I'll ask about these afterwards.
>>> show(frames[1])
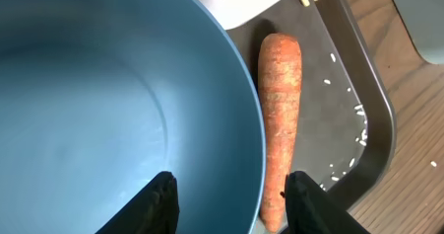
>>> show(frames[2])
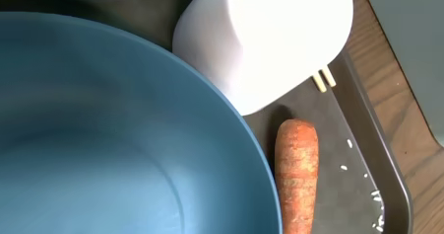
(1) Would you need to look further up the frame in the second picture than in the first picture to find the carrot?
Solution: no
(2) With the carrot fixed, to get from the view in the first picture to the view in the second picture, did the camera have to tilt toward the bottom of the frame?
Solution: no
